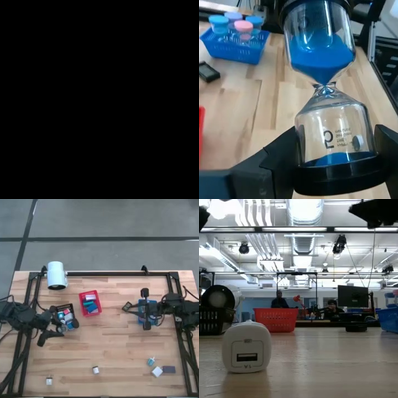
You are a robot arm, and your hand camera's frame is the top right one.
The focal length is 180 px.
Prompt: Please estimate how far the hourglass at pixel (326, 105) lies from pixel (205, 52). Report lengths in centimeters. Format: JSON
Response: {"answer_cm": 54}

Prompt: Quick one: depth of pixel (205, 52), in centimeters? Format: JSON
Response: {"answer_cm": 53}

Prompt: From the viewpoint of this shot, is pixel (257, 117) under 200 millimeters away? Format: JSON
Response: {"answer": false}

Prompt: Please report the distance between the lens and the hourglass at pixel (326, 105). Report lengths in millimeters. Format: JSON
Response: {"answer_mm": 85}

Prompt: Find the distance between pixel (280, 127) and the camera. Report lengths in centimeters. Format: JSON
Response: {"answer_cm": 38}

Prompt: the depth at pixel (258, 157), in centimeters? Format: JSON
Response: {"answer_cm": 7}

